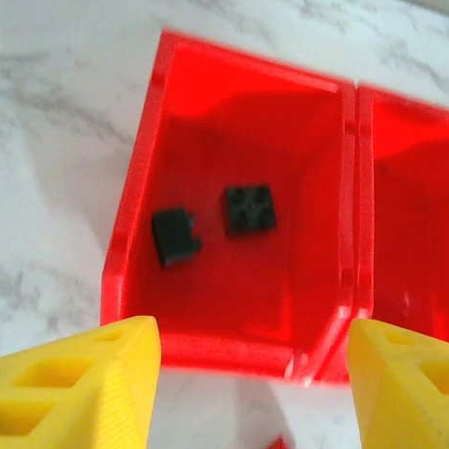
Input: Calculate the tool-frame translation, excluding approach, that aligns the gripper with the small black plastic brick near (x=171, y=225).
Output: Left: 5.0 centimetres and down: 4.1 centimetres
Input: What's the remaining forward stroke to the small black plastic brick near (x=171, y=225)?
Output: 12.5 centimetres
